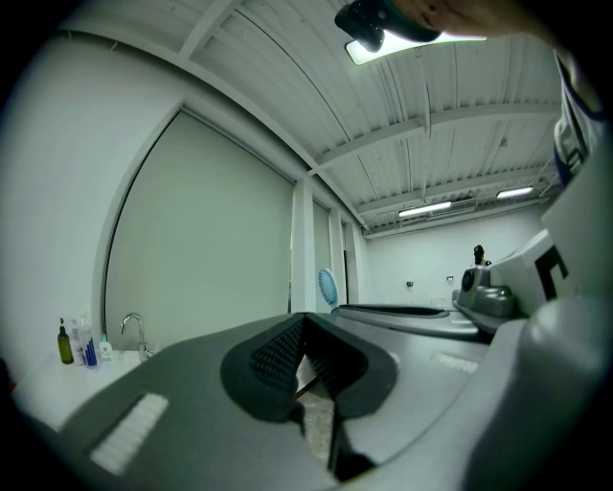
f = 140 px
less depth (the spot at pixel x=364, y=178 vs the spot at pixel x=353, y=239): The spot at pixel x=364, y=178.
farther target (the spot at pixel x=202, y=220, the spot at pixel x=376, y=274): The spot at pixel x=376, y=274.
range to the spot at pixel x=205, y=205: 0.95 m.
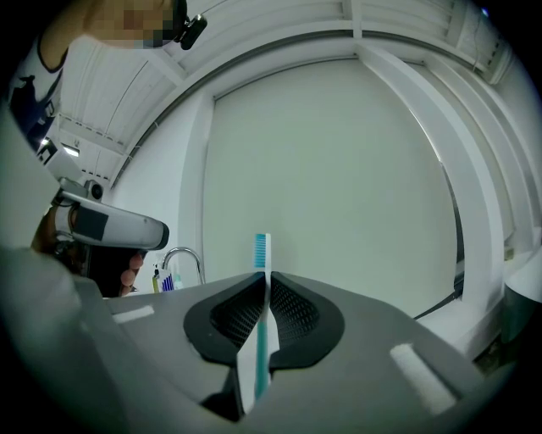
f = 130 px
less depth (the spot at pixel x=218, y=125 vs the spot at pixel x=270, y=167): The spot at pixel x=270, y=167.
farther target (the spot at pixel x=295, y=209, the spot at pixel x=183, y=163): The spot at pixel x=183, y=163.
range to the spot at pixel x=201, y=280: 0.41 m.
